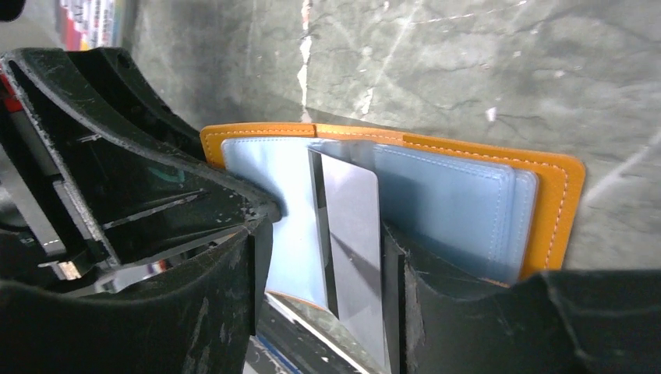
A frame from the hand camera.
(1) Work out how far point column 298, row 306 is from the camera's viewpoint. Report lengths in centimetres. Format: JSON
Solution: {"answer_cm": 23.4}
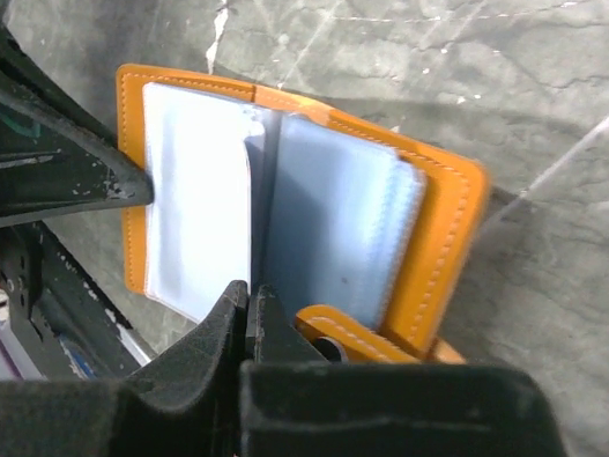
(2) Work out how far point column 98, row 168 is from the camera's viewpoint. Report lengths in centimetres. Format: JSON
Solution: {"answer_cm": 19.7}
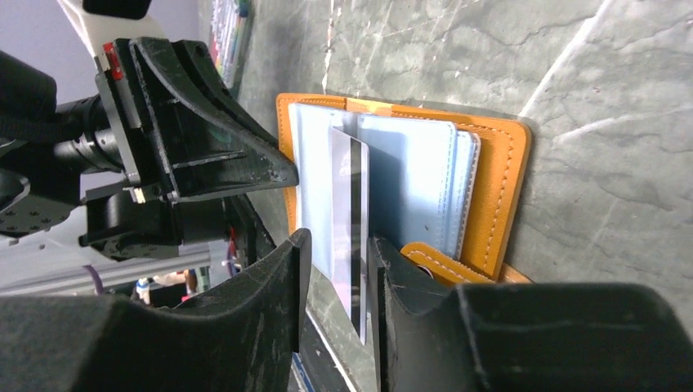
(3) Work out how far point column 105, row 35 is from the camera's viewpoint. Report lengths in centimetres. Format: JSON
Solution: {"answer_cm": 21.6}
